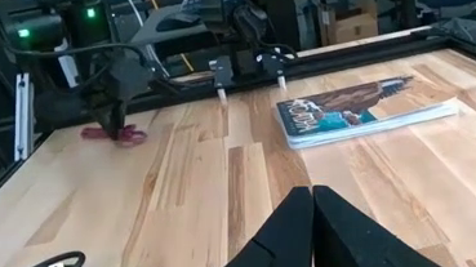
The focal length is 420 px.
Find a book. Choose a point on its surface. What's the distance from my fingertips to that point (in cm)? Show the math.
Where the fingertips would meet: pixel (316, 201), depth ≈ 10.9 cm
Book: pixel (368, 108), depth ≈ 54.7 cm
Forward = object depth − fingertip depth = 54.7 − 10.9 = 43.8 cm
Right of the fingertips ≈ 11.0 cm
Down from the fingertips ≈ -4.6 cm
Straight-line distance = √(forward² + right² + down²) = √(43.8² + 11.0² + (-4.6)²) = 45.4 cm
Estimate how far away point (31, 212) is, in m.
0.480
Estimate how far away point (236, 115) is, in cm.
63.4
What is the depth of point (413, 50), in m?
0.743
